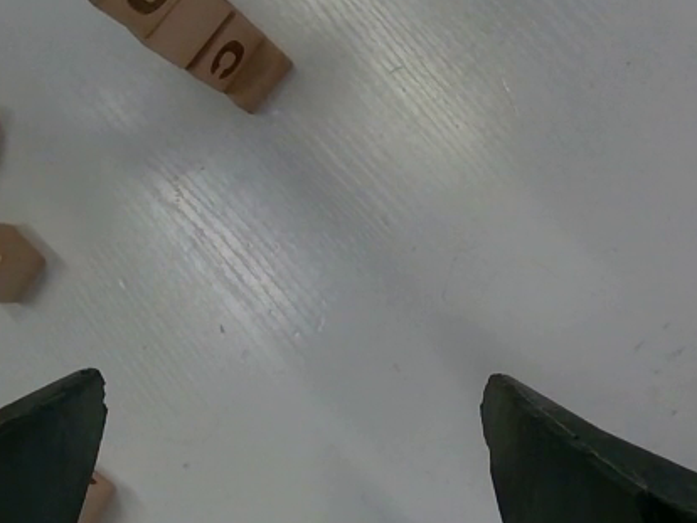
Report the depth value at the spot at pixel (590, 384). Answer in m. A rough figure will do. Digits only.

0.26

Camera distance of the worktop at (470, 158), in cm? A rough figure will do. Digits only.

28

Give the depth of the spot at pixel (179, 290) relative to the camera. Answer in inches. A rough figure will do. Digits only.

12

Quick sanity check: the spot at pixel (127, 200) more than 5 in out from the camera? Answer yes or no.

Yes.

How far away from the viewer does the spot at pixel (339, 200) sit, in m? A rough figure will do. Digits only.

0.29

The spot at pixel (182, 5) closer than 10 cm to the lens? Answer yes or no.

No.

